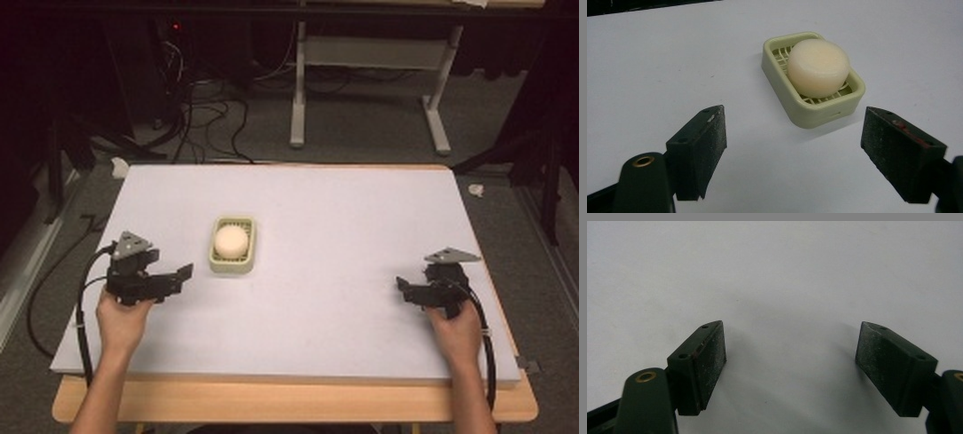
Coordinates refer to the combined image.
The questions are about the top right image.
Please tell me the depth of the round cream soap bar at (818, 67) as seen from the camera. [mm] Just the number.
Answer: 192
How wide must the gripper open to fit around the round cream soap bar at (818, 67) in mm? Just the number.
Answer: 64
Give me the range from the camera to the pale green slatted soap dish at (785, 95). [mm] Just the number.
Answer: 209
